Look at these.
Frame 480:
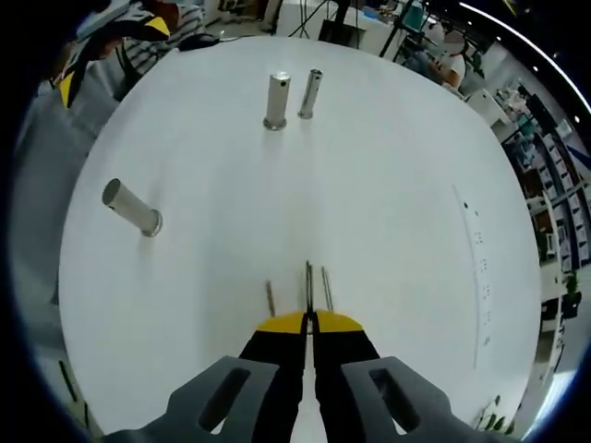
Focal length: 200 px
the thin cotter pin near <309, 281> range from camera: 149mm
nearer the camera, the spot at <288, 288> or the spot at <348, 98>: the spot at <288, 288>
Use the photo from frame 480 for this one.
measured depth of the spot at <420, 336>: 149mm
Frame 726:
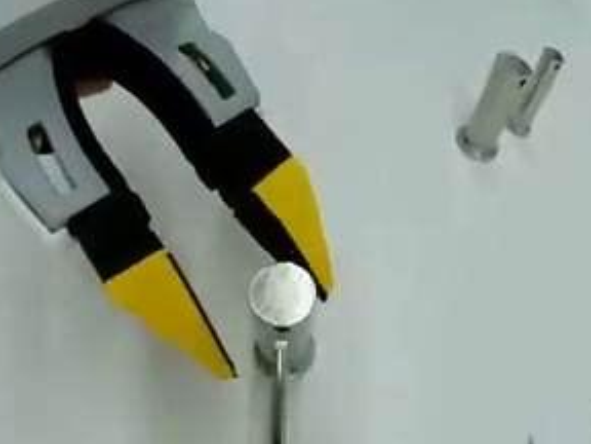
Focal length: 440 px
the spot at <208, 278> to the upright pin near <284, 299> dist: 81mm
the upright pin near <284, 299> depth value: 120mm
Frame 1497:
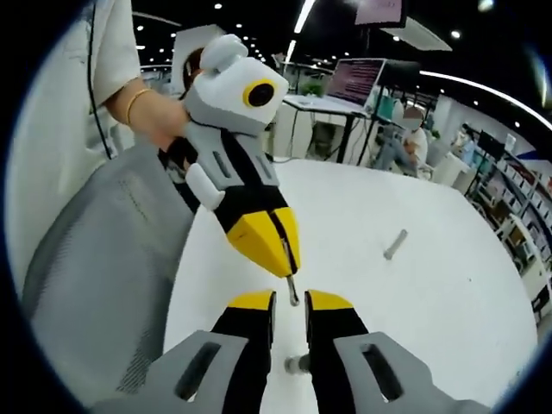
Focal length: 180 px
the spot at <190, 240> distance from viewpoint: 259mm
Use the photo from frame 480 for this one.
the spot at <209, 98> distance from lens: 199mm
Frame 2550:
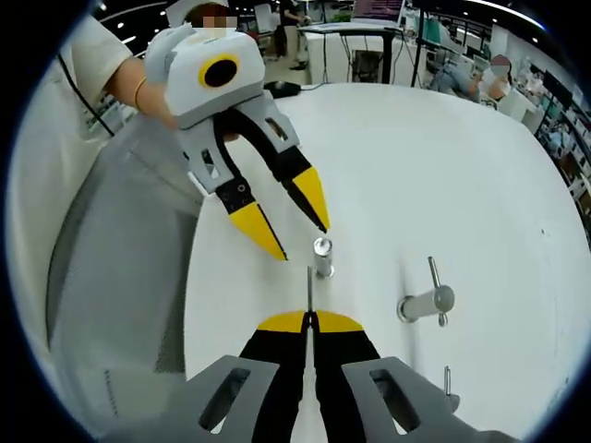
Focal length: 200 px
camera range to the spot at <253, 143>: 149mm
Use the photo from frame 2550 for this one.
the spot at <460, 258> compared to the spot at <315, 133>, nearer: the spot at <460, 258>
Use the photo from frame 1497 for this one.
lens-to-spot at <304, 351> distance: 159mm
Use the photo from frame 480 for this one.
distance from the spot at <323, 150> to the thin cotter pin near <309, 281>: 133mm
